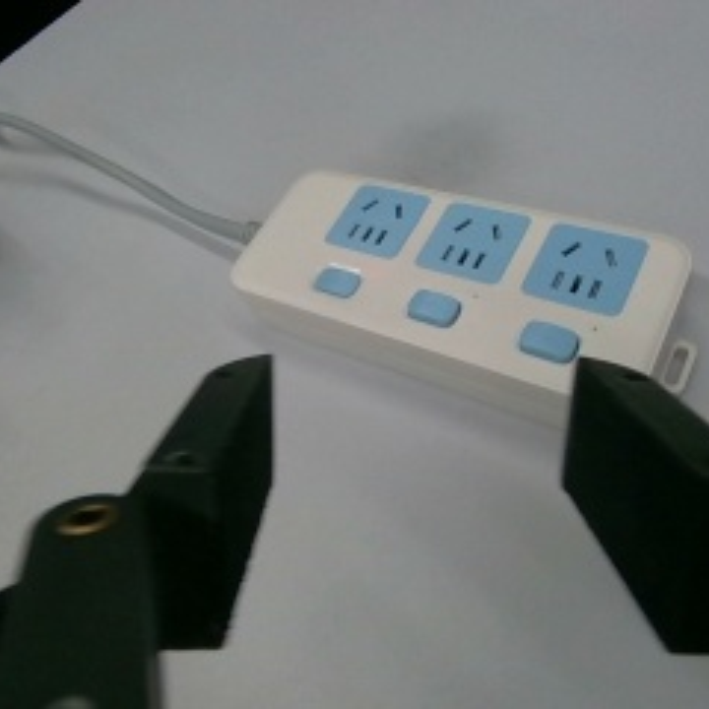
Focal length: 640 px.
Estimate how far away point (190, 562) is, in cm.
7.2
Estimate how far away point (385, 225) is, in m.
0.256
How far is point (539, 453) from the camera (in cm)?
21.8
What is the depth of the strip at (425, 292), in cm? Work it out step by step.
Physical span ≈ 16.5 cm
Edge pixels: (240, 255), (666, 341)
Span in pixels = sqrt((666 - 240)^2 + (341 - 255)^2) = 435 px
Depth = focal length * physical span / span in pixels = 640 * 16.5 / 435 = 24.3 cm
